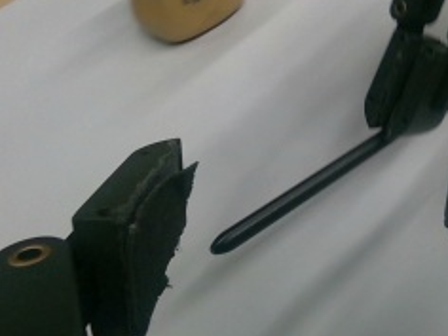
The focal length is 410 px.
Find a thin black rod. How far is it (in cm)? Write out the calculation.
Location: (240, 232)
Edge pixels: (211, 251), (384, 137)
Size in the image = sqrt((384 - 211)**2 + (251 - 137)**2) = 207 px
True size ~ 8.4 cm
Depth = focal length * true size / size in the image = 410 * 8.4 / 207 = 16.6 cm
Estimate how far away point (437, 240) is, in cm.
18.9
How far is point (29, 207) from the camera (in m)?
0.229
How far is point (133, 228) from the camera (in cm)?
7.1
